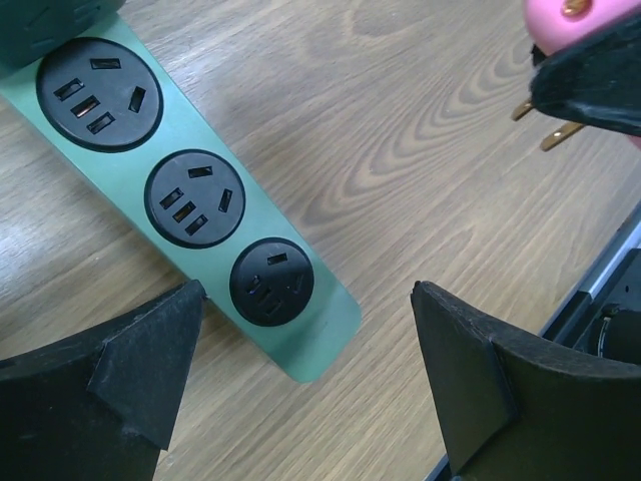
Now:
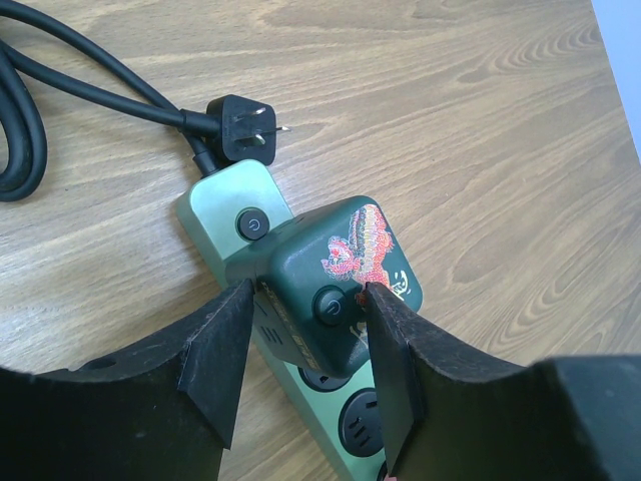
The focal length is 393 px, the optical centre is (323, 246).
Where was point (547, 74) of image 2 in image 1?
out of view
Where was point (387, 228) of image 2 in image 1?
out of view
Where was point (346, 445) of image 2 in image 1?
[162, 231]
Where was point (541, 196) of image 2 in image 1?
out of view
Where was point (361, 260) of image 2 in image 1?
out of view
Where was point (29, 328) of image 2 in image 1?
out of view
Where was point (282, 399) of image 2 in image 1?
[77, 188]
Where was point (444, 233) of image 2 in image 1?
out of view
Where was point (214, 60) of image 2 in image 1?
out of view
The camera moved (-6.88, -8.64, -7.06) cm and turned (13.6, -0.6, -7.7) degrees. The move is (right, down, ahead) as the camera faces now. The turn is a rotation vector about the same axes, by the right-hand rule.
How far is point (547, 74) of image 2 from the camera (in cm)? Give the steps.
Match in image 1: out of view, so can't triangulate
Estimated depth ≈ 39.6 cm
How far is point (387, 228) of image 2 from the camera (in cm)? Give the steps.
Match in image 1: out of view, so can't triangulate
Estimated depth ≈ 15.8 cm
